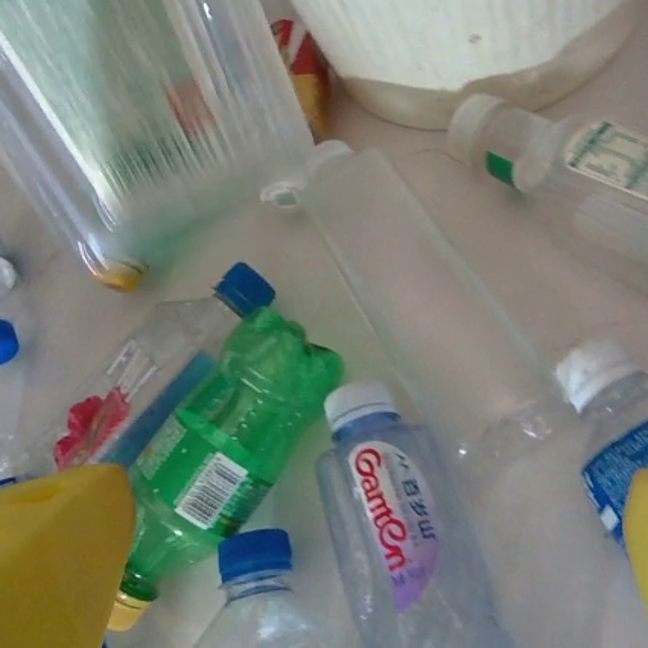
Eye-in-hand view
In this image, would the green-white label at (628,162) be right or left of the green bottle?
right
Down or up in the picture: which way must the green-white label go to end up at the green bottle?
down
Does pushing the gripper 32 centimetres ahead make its fingertips undershoot the green bottle?
Nope
